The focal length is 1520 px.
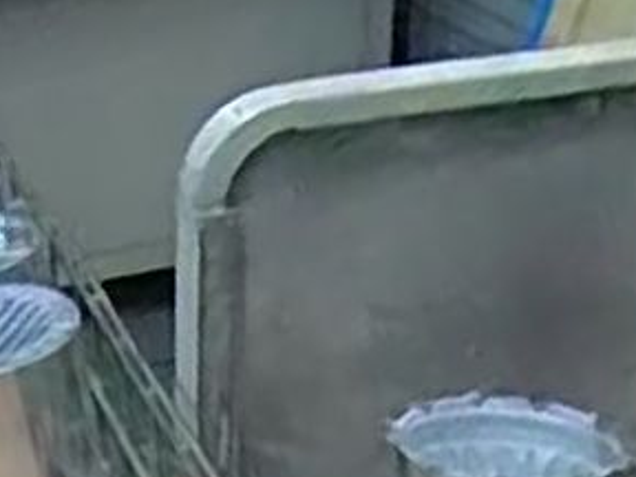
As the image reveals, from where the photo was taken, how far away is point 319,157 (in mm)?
708

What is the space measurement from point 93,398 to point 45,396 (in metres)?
0.024

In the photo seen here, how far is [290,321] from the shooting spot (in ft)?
2.521

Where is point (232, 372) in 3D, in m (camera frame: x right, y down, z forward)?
(-0.042, 0.066, 0.749)

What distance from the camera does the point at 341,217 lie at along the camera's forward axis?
2.450 feet

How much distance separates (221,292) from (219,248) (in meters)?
0.021

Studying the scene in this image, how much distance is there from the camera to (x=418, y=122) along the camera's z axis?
0.719 meters

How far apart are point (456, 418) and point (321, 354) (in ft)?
0.429

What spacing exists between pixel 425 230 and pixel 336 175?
2.84 inches

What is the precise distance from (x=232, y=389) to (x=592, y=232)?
0.684 ft

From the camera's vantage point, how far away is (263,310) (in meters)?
0.756

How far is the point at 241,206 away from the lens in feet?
2.307

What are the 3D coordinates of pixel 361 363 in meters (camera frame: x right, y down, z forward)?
(0.023, 0.066, 0.801)

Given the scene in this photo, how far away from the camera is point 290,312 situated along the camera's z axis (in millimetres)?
767

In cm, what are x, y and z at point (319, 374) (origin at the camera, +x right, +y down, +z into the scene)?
(0.0, 7.1, 79.0)

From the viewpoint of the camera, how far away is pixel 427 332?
811 mm

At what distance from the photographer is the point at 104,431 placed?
2.520 ft

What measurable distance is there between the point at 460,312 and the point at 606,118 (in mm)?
127
